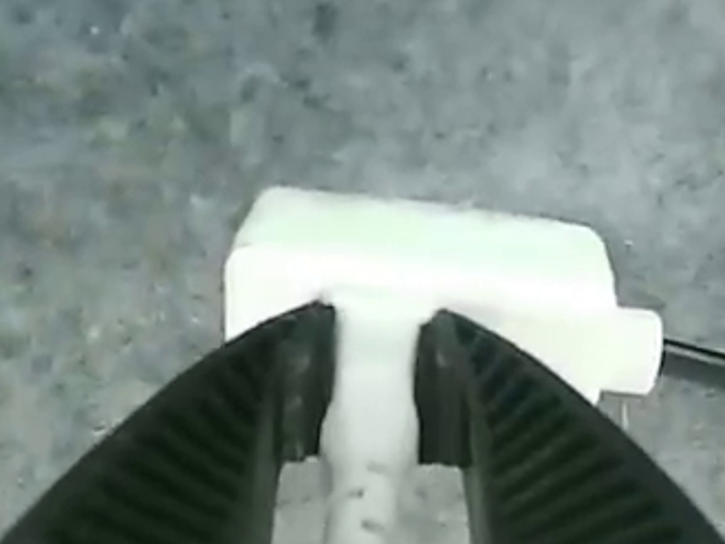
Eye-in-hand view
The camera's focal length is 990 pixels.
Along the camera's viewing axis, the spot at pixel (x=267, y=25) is 12.3 centimeters out.
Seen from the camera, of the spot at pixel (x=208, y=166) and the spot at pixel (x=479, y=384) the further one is the spot at pixel (x=208, y=166).
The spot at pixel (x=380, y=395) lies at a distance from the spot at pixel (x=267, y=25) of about 4.9 centimeters.
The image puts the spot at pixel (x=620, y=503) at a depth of 9.4 centimeters.
